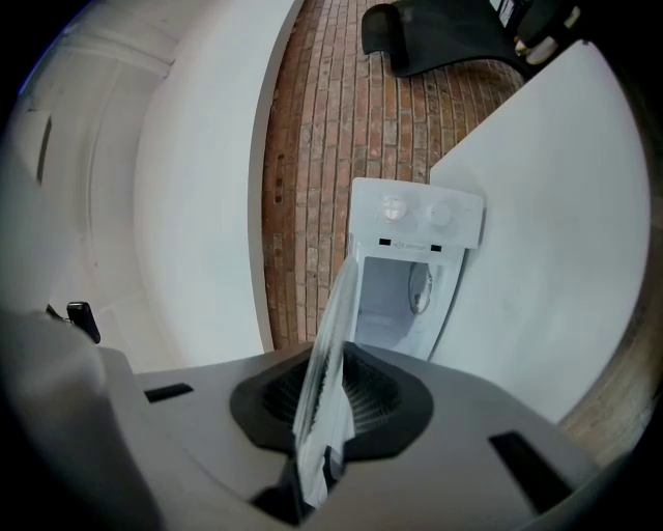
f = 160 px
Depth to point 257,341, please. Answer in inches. 29.3
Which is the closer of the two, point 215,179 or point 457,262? point 457,262
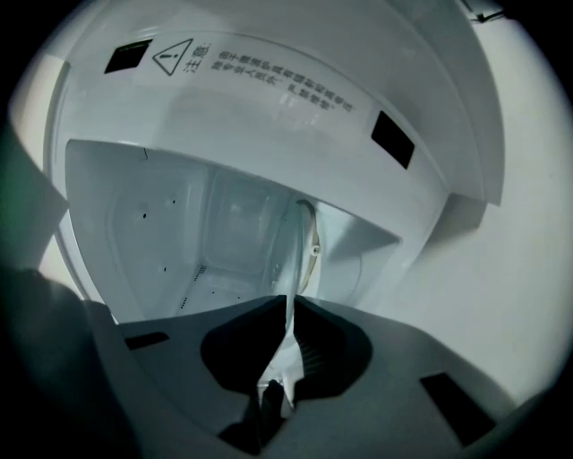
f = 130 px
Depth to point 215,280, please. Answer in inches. 12.5
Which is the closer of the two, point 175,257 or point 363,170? point 363,170
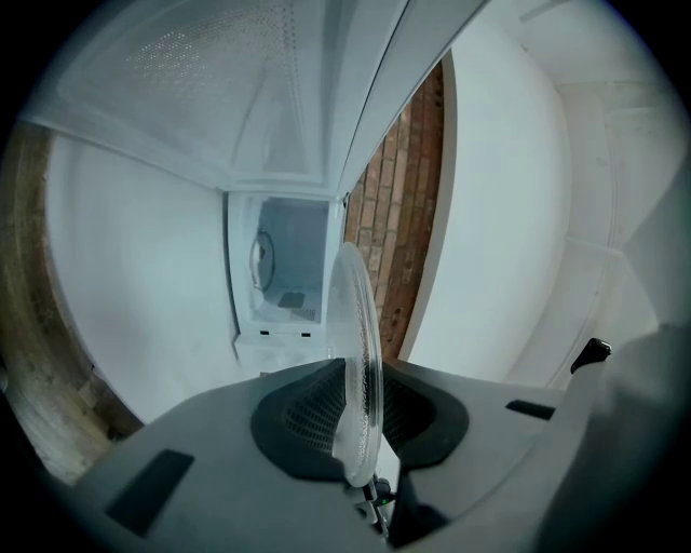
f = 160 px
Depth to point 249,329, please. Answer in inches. 14.0
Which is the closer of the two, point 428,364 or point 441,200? point 441,200
